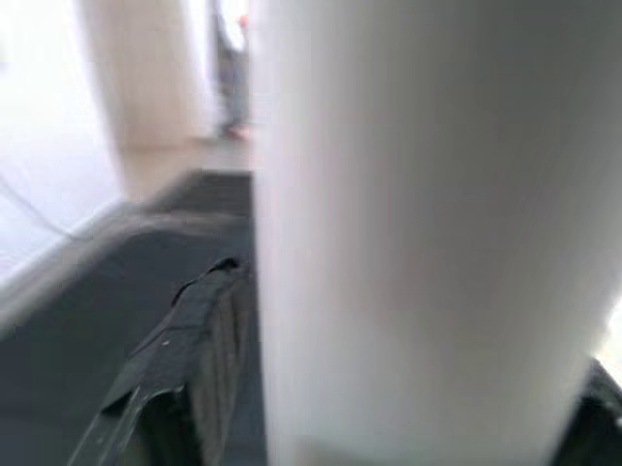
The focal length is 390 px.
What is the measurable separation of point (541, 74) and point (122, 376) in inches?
2.87

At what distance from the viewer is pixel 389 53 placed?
4.6 cm

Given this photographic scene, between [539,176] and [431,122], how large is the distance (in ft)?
0.050

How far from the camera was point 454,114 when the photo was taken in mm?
47

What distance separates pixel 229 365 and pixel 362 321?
0.032 metres

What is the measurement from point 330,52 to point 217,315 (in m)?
0.049

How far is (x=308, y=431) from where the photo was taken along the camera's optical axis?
0.068 metres

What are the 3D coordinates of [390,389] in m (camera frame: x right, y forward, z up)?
(0.012, 0.060, -0.024)

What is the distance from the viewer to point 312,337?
0.061 meters

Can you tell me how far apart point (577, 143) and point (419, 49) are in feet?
0.073

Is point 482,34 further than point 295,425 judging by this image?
No

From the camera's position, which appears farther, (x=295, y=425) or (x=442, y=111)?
(x=295, y=425)

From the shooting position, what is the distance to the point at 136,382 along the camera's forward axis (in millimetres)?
61

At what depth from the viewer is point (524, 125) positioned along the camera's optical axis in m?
0.046

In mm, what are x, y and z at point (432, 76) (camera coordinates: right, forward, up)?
(14, 45, 18)

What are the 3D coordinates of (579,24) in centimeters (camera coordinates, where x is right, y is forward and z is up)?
(2.9, 4.2, 2.2)

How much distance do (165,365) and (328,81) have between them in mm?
50

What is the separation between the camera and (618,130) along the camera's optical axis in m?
0.047

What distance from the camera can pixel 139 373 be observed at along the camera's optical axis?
6.2 cm

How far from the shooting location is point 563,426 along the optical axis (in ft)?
0.208
